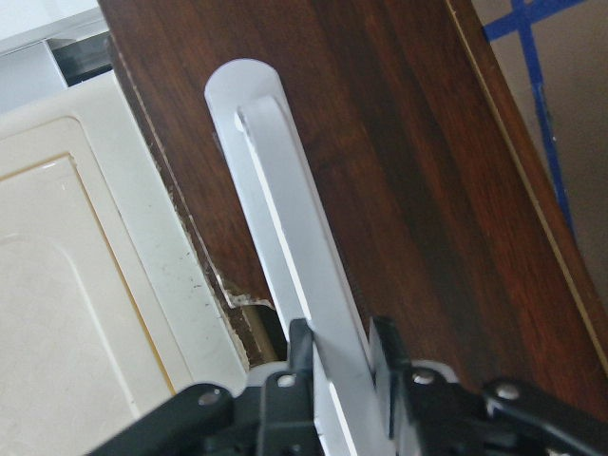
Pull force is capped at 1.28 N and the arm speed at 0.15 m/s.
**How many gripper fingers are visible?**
There are two gripper fingers visible.

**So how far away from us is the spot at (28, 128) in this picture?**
approximately 239 millimeters

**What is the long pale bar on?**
A dark brown wooden panel

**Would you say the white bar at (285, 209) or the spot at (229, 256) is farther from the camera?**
the spot at (229, 256)

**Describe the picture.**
A black gripper is at a long silvery-white bar on a dark wood-grain panel with a chipped edge, beside a cream panel on the left and a surface with blue strips on the right.

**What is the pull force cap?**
1.28 N

